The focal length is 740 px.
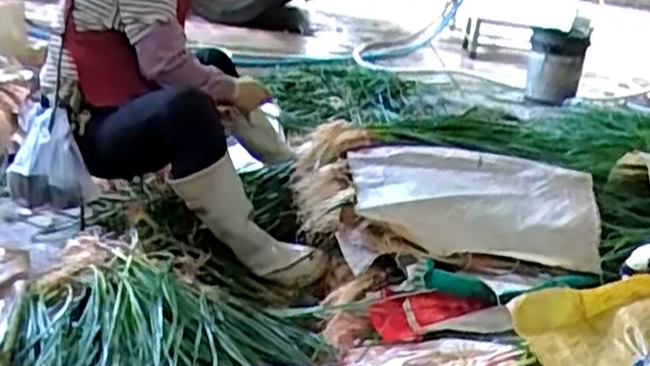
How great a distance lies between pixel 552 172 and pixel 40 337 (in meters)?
1.119

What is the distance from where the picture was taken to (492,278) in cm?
139.2

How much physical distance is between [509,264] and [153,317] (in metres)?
0.695

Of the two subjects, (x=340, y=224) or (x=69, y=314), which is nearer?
(x=69, y=314)

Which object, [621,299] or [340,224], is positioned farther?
[340,224]

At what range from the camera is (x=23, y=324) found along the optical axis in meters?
1.155

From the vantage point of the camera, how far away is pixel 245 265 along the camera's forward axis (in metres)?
1.543

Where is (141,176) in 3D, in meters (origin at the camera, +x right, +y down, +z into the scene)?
(-0.444, -0.017, 1.791)

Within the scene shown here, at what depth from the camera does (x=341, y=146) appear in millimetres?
1740

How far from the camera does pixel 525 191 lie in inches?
63.86

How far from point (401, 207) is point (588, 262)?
39.5cm

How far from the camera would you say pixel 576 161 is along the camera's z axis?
1871mm

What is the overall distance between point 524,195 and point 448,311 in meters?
0.387

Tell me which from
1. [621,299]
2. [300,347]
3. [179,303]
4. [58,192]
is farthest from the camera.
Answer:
[58,192]

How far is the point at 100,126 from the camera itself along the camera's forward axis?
5.176ft

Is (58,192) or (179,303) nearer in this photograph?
(179,303)

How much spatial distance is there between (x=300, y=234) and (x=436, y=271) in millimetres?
331

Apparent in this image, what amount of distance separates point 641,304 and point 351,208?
71.3 centimetres

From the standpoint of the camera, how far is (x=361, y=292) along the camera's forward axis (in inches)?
55.40

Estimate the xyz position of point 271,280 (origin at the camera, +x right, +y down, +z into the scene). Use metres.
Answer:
(-0.114, 0.207, 1.566)

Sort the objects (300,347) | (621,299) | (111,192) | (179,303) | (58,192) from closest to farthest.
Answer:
(621,299) → (179,303) → (300,347) → (58,192) → (111,192)

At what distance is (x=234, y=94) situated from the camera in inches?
70.81

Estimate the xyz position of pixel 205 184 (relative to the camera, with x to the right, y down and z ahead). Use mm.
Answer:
(-240, 4, 1480)
